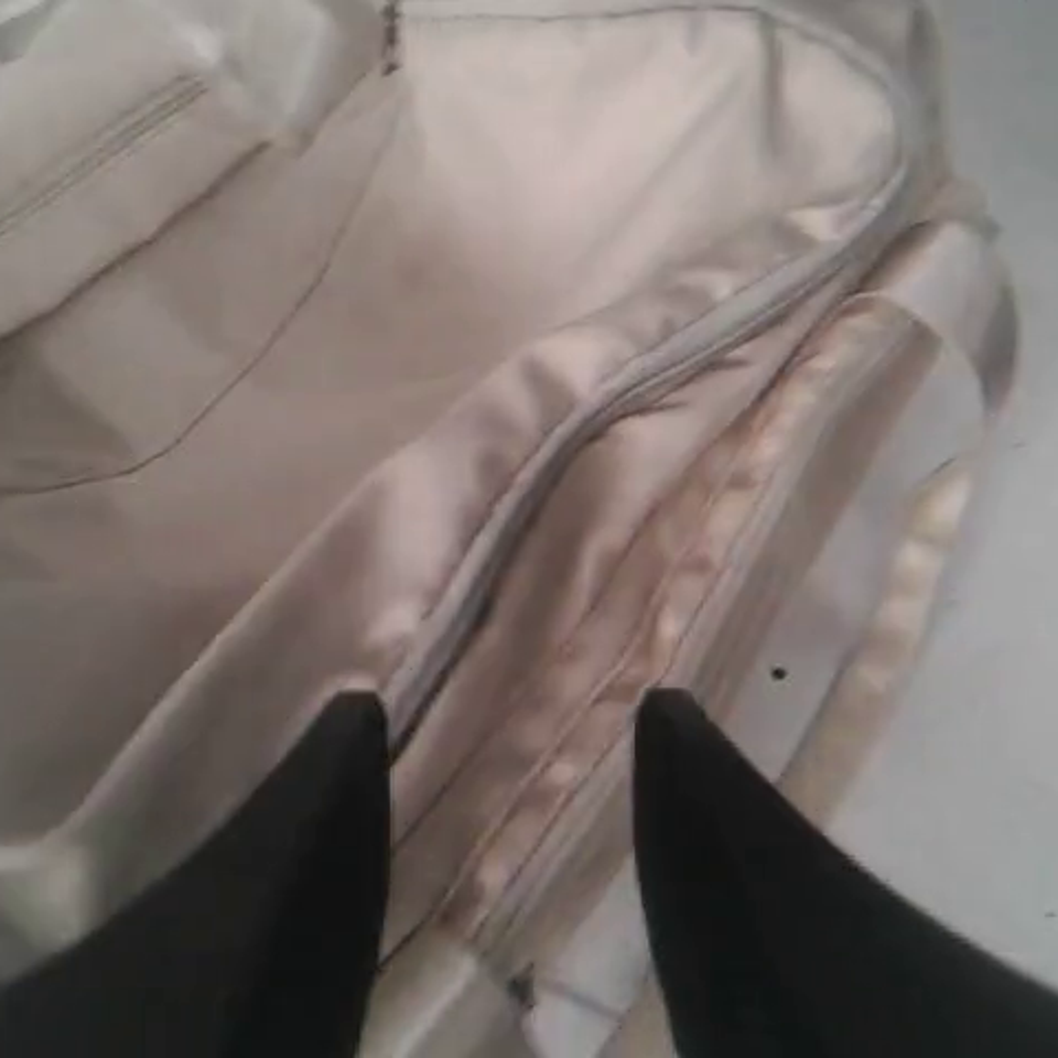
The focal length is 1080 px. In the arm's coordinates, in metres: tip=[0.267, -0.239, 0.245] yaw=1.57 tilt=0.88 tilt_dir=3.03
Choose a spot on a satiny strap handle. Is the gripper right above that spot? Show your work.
Satiny strap handle: pixel (913, 578)
Where the gripper would land: (434, 899)
Error right in the image ≈ 0.185 m
Error up in the image ≈ 0.135 m
Image right, in the arm's axes = (cos(yaw), sin(yaw)) = (cos(1.57), sin(1.57)) = (0.001, 1.000)
Image up, in the arm's axes = (-sin(yaw), cos(yaw)) = (-1.000, 0.001)
Move = error right × image right + error up × image up = 0.185 × (0.001, 1.000) + 0.135 × (-1.000, 0.001) = (-0.135, 0.185) m
Target = tip + move = (0.267, -0.239) + (-0.135, 0.185) = (0.132, -0.054) m
Length of the move = √((-0.135)² + 0.185²) = 0.229 m
Lined up (within 0.02 m)? 0.229 ≥ 0.02, so no
